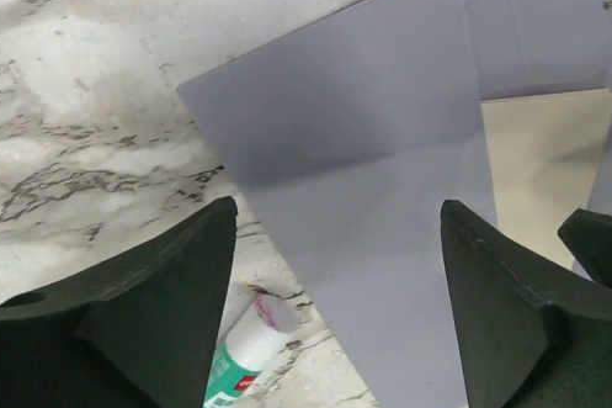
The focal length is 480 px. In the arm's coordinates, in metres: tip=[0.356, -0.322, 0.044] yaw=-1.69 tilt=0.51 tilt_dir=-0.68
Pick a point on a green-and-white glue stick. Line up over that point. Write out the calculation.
Green-and-white glue stick: at (264, 328)
Going straight down, the gripper lands at: (319, 169)
Offset right in the picture ≈ -0.027 m
Offset up in the picture ≈ -0.056 m
Picture right, in the arm's axes = (cos(yaw), sin(yaw)) = (cos(-1.69), sin(-1.69)) = (-0.119, -0.993)
Picture up, in the arm's axes = (-sin(yaw), cos(yaw)) = (0.993, -0.119)
Move = offset right × picture right + offset up × picture up = -0.027 × (-0.119, -0.993) + (-0.056) × (0.993, -0.119) = (-0.052, 0.033) m
Goal = tip + move = (0.356, -0.322) + (-0.052, 0.033) = (0.304, -0.289) m
Length of the move = √((-0.052)² + 0.033²) = 0.062 m
Lined up before moving (within 0.02 m)? 0.062 ≥ 0.02, so no
